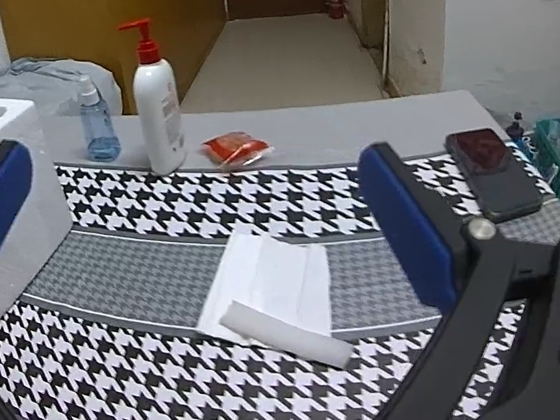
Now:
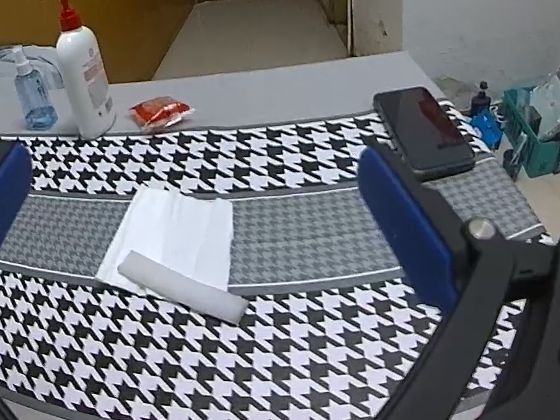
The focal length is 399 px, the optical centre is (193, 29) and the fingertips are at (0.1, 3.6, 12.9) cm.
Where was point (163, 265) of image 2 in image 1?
[266, 314]
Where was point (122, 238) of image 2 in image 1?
[219, 287]
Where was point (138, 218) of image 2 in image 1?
[233, 266]
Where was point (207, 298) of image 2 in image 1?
[312, 344]
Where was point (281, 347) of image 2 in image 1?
[387, 386]
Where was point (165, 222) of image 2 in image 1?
[262, 269]
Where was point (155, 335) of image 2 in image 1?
[264, 384]
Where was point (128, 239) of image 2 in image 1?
[226, 288]
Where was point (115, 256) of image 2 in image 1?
[215, 306]
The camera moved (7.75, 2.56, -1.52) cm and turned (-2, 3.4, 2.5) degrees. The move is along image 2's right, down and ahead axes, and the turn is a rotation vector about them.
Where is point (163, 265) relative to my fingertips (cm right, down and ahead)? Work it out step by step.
Match in image 1: (266, 314)
Lens distortion: too large to triangulate
Depth by eye ≈ 28.5 cm
Right of the camera ≈ -2.5 cm
Down from the camera ≈ 19.3 cm
From the fingertips = (right, down, depth) − fingertips = (-2.5, 19.3, 28.5) − (0.1, 3.6, 12.9) = (-2.6, 15.7, 15.6) cm
Would closing now pinch that exact spot? no
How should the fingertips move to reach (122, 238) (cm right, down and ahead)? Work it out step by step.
Match in image 1: (219, 287)
Lens distortion: too large to triangulate
Depth by eye ≈ 31.3 cm
Right of the camera ≈ -6.3 cm
Down from the camera ≈ 18.3 cm
From the fingertips = (right, down, depth) − fingertips = (-6.3, 18.3, 31.3) − (0.1, 3.6, 12.9) = (-6.4, 14.7, 18.4) cm
Would closing now pinch that exact spot? no
